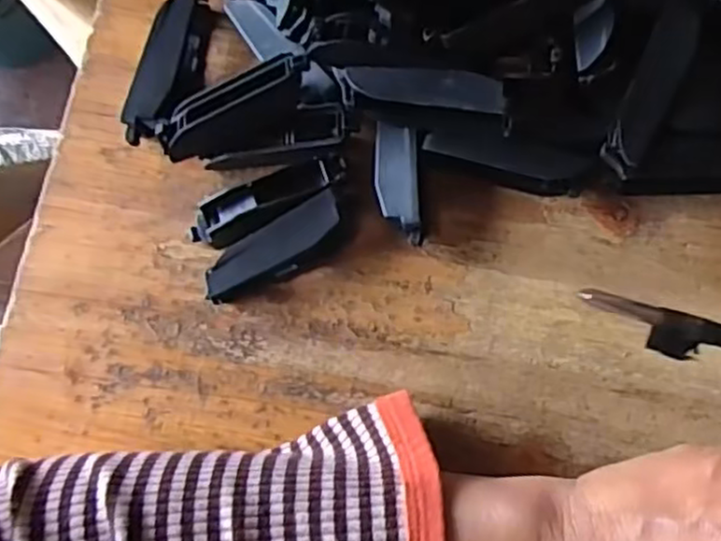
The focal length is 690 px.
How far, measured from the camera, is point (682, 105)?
0.891 feet

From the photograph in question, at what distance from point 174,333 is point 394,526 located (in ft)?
0.467

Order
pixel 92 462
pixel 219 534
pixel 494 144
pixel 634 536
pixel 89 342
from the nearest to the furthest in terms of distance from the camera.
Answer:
pixel 634 536 → pixel 219 534 → pixel 92 462 → pixel 494 144 → pixel 89 342

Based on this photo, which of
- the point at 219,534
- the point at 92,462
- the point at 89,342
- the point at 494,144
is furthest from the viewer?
the point at 89,342

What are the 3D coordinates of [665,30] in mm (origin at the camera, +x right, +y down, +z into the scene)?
(118, -92, 261)

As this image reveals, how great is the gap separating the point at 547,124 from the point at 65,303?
0.226m

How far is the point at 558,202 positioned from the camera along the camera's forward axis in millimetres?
292

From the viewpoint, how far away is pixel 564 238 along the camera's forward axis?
0.288m

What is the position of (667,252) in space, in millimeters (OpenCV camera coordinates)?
(128, -7, 277)

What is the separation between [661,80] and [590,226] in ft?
0.206

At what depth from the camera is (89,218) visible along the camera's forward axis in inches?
13.30

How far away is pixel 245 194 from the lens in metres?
0.308

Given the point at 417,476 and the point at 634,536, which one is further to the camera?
the point at 417,476

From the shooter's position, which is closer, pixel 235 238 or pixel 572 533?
pixel 572 533

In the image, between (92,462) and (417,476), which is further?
(92,462)

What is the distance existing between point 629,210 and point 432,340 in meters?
0.100

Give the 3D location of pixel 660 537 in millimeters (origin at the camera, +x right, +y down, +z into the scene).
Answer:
(92, 82, 198)

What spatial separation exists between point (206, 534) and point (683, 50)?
0.246 m

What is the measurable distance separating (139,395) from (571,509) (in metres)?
0.190

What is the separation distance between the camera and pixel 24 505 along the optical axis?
0.241 metres

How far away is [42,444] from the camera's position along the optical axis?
318 mm

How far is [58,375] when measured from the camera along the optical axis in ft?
1.061

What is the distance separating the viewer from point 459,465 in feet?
0.887
